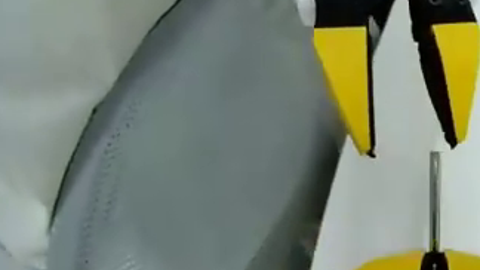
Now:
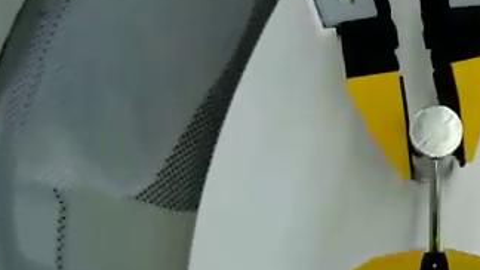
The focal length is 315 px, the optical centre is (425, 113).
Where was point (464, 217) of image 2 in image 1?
out of view
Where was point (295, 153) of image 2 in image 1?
out of view
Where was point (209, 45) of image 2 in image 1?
[280, 173]
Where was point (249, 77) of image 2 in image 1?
[336, 207]
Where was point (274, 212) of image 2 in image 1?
out of view
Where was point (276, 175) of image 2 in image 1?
out of view
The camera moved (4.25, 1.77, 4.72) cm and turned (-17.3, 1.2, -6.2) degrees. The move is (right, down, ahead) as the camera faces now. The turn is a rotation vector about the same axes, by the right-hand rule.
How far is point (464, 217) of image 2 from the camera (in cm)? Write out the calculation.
Same point in image 1: out of view, so can't triangulate
Depth by eye ≈ 16.4 cm
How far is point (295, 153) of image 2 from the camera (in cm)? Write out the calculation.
Same point in image 1: out of view, so can't triangulate
Depth by eye ≈ 17.3 cm
